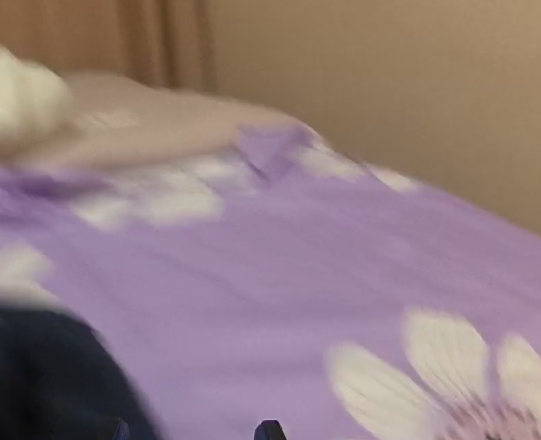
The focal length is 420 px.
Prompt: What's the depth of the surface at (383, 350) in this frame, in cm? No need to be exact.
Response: It's roughly 23 centimetres from the lens.

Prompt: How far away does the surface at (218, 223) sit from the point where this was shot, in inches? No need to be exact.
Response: Its depth is about 15 inches.

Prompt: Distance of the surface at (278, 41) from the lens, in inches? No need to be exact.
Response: About 46 inches from the camera.

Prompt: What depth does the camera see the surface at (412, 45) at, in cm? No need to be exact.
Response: 89 centimetres.

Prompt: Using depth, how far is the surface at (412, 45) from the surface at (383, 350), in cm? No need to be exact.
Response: approx 87 centimetres

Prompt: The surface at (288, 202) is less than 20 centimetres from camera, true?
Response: no

